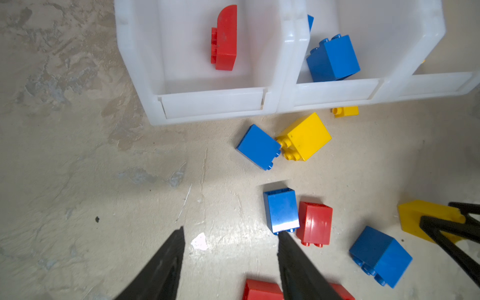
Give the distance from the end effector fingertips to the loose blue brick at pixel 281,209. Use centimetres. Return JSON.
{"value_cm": 10.4}
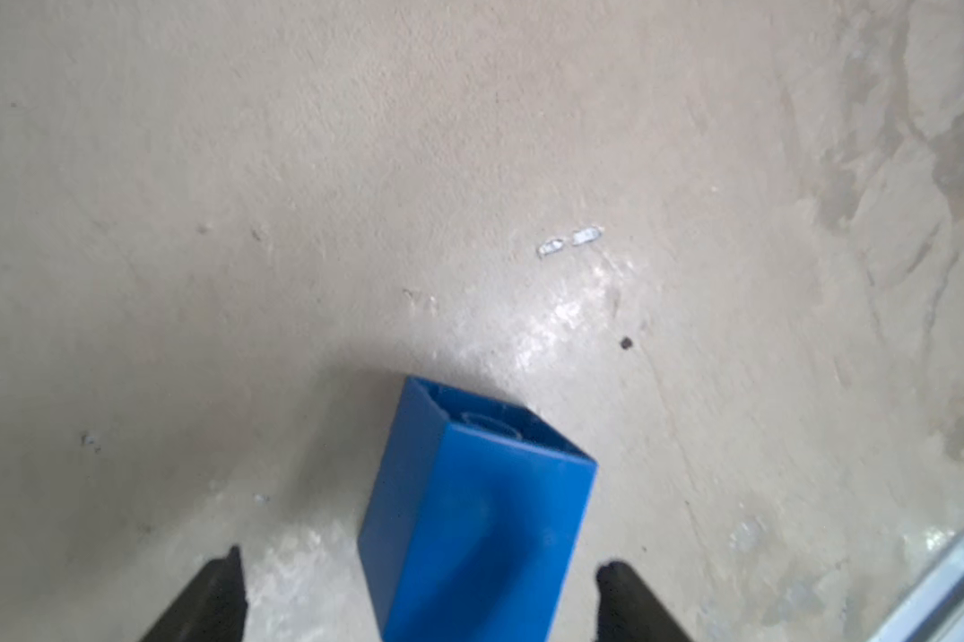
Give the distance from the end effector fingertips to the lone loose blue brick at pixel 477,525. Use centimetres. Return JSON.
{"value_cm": 1.9}
